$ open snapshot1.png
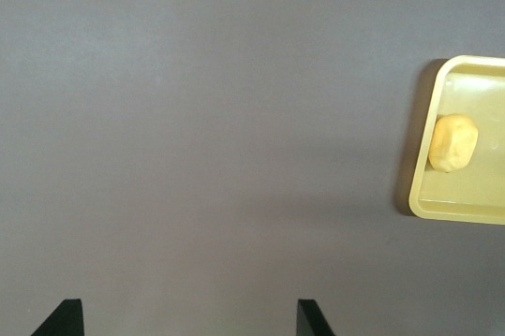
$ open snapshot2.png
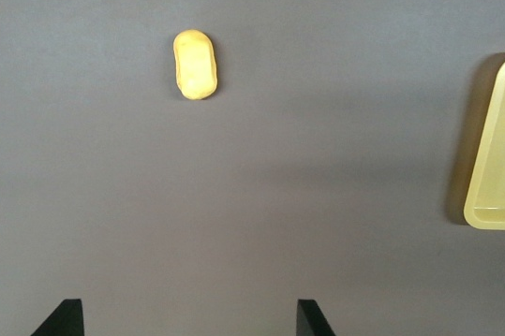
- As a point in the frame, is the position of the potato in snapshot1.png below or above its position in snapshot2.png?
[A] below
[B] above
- A
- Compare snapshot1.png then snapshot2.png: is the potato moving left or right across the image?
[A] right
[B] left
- B
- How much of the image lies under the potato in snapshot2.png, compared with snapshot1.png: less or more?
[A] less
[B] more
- B
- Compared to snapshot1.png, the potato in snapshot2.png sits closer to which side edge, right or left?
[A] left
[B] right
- A
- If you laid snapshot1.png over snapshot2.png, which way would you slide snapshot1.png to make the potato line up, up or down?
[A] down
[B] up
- B
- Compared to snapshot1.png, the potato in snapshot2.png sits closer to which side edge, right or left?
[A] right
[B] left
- B
